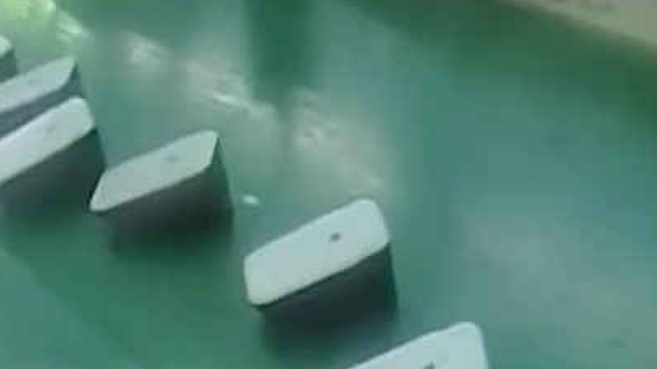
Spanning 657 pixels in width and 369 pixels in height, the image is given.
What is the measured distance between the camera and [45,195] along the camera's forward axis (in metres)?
0.65

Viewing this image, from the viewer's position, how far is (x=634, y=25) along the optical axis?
725 mm

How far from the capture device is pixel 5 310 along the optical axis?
0.60 m

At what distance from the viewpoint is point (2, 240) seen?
24.76 inches

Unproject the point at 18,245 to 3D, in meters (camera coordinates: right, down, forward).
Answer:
(-0.155, 0.031, 0.627)

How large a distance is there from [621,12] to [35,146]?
35.8 centimetres

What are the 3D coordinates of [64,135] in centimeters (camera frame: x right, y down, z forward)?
(-13.6, -2.5, 64.8)

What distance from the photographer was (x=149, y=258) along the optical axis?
613 millimetres

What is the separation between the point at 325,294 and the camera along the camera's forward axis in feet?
1.76

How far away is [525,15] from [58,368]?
1.277ft

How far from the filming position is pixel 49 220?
2.092 ft

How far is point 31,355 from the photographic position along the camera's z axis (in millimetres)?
574

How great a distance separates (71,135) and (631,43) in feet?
1.07

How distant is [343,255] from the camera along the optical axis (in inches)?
21.63

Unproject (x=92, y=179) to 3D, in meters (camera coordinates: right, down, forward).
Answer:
(-0.124, -0.002, 0.655)
